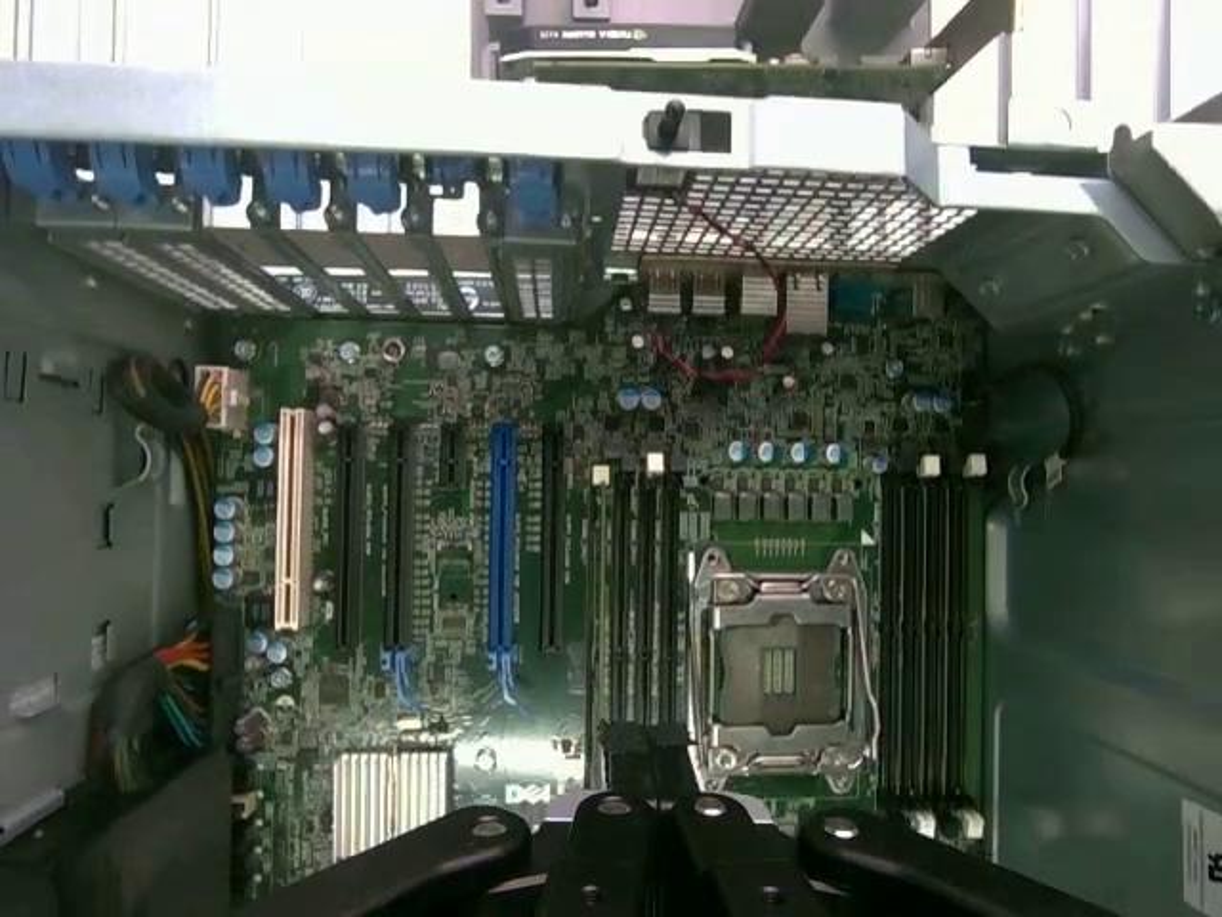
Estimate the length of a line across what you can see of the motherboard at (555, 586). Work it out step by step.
Physical size: about 30.9 cm
Edges: (221, 609), (965, 560)
Size in the image = sqrt((965 - 221)^2 + (609 - 560)^2) = 746 px
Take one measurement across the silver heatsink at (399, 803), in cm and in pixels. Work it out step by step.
Physical size: about 4.5 cm
Edges: (334, 807), (448, 801)
Size in the image = sqrt((448 - 334)^2 + (807 - 801)^2) = 114 px
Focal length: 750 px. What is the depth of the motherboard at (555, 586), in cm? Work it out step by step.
Distance from the camera = focal length * physical size / size in the image = 750 * 30.9 / 746 = 31.1 cm
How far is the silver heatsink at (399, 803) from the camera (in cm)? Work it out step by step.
Distance from the camera = focal length * physical size / size in the image = 750 * 4.5 / 114 = 29.6 cm
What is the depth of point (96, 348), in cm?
23.7
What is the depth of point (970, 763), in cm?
32.1
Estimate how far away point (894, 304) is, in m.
0.322
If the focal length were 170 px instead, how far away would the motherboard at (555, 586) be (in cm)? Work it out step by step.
Distance from the camera = focal length * physical size / size in the image = 170 * 30.9 / 746 = 7.0 cm
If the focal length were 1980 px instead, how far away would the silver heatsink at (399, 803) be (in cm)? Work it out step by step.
Distance from the camera = focal length * physical size / size in the image = 1980 * 4.5 / 114 = 78.2 cm
